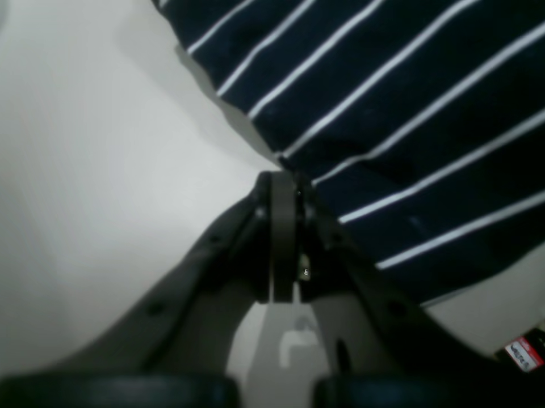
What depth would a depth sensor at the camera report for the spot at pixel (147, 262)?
The spot at pixel (147, 262) has a depth from the camera of 7.4 in.
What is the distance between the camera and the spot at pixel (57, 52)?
From the lens, the spot at pixel (57, 52) is about 8.1 in away.
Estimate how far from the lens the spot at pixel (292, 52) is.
The spot at pixel (292, 52) sits 6.3 in from the camera.
